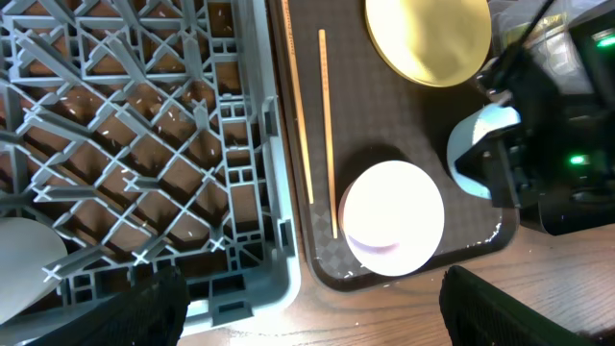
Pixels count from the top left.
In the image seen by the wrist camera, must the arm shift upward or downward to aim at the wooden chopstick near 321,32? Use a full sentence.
To point straight at the wooden chopstick near 321,32, the robot's hand shifts in its camera picture up.
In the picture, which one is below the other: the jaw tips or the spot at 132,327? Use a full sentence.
The spot at 132,327 appears below the jaw tips in the picture.
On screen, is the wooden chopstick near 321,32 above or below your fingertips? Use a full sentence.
In the frame, the wooden chopstick near 321,32 is above the fingertips.
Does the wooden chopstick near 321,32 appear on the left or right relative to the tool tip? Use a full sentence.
Relative to my fingers, the wooden chopstick near 321,32 is on my right.
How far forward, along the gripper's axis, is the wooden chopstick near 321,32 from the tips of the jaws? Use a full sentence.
Only counting the approach direction, the wooden chopstick near 321,32 is forward of the fingertip plane by 32.5 centimeters.
